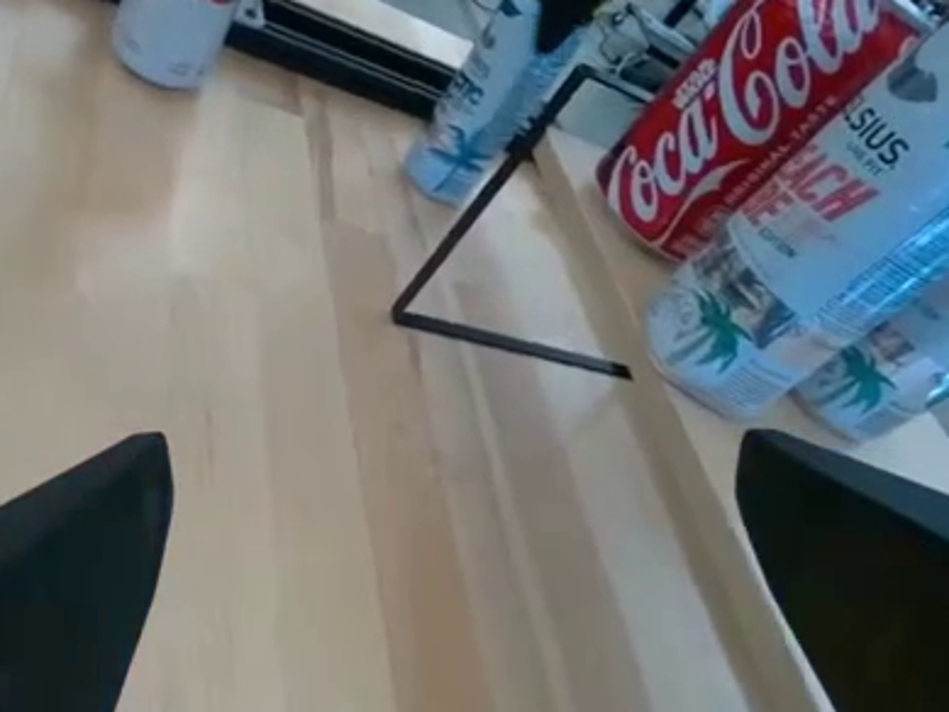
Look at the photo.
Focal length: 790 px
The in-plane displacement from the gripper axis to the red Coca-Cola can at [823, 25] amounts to 14.4 cm to the right and 6.2 cm up.
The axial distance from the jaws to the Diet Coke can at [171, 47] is 41.4 cm.
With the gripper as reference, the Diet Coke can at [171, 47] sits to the left.
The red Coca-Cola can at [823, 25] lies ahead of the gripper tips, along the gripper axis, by 19.5 cm.
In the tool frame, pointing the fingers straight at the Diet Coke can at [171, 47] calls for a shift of 13.3 cm to the left and 5.3 cm up.
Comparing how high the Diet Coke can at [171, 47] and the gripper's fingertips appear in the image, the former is higher.
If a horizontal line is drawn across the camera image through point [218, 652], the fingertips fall above it.
